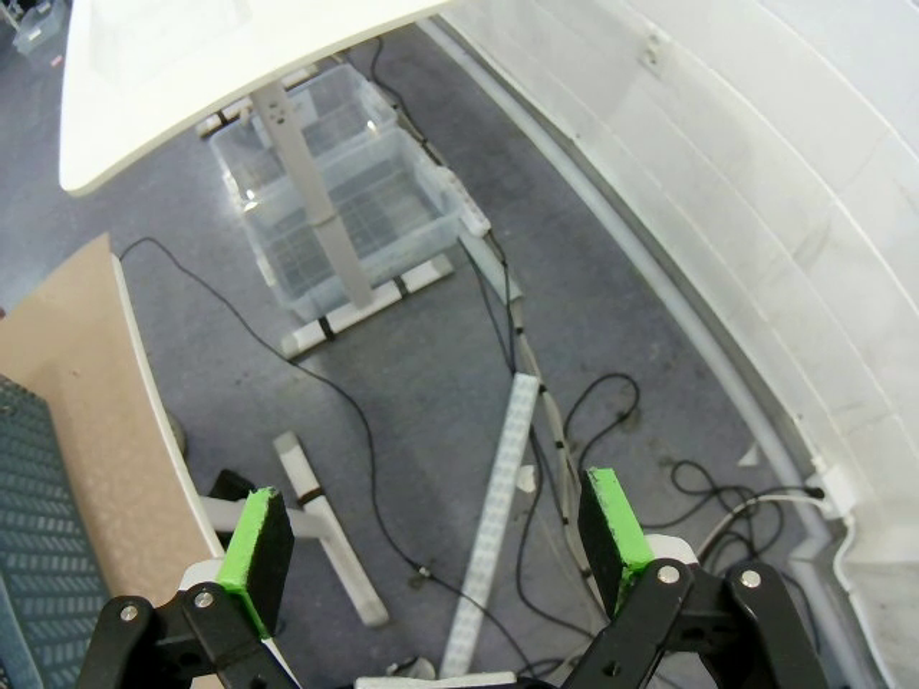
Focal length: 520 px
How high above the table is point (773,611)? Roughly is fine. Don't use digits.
twenty-eight centimetres
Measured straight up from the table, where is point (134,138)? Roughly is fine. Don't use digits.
zero centimetres
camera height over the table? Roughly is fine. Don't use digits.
thirty-six centimetres
